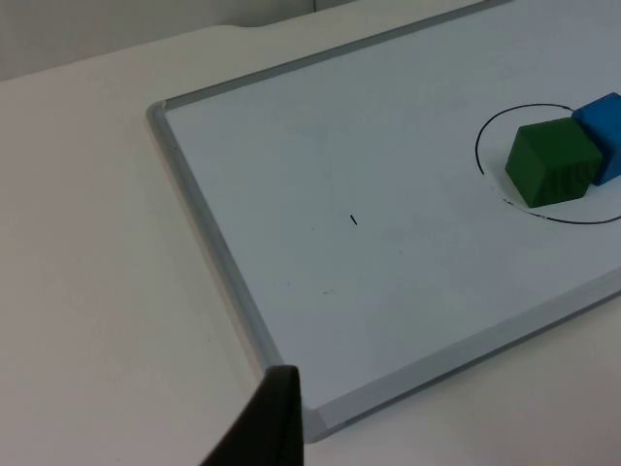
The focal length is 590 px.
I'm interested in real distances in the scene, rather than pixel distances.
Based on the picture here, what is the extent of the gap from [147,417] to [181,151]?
0.889ft

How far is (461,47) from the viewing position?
0.669 metres

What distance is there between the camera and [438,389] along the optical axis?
0.411 meters

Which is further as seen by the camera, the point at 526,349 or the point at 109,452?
the point at 526,349

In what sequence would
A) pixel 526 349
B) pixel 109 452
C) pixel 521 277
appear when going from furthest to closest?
pixel 521 277
pixel 526 349
pixel 109 452

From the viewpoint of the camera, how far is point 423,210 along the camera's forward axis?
515 mm

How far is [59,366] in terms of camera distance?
43.3cm

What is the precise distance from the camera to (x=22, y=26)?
64.4 centimetres

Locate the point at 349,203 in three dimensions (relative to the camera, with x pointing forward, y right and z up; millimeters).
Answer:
(525, 31, 36)

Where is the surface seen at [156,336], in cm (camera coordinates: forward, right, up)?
(44.6, -11.8, -6.9)

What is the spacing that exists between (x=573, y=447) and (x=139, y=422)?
284 millimetres

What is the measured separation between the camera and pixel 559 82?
2.037 feet

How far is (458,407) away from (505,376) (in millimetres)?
42

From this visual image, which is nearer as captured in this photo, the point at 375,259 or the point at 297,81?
the point at 375,259

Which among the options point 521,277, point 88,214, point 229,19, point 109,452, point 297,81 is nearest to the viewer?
point 109,452

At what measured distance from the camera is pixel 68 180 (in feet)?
1.839

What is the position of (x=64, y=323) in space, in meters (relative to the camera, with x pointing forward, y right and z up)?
(0.457, -0.191, -0.061)

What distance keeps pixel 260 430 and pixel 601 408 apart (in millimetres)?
375

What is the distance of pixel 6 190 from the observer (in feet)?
1.821

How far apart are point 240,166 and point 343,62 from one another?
0.191 m

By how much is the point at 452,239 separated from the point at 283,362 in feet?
0.576

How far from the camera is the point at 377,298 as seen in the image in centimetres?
45.9

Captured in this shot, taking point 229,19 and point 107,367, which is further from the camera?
point 229,19
